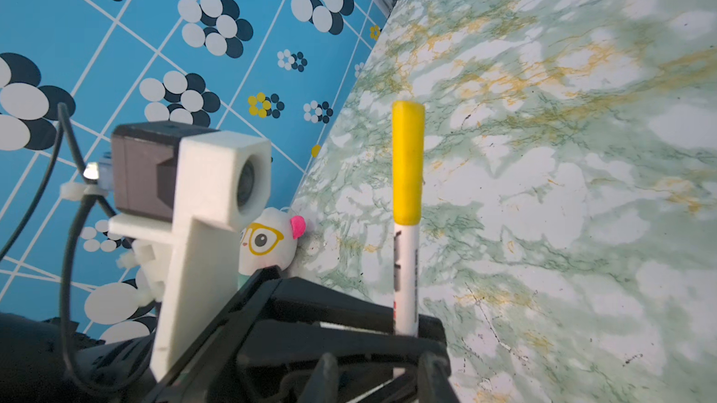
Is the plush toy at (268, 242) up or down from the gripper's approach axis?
Shift down.
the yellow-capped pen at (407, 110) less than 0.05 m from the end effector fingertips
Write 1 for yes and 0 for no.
0
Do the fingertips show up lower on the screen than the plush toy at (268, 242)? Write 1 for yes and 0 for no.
1.
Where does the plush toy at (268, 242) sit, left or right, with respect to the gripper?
I'd say left.
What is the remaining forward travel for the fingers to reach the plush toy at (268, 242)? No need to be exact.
The plush toy at (268, 242) is 14 in ahead.
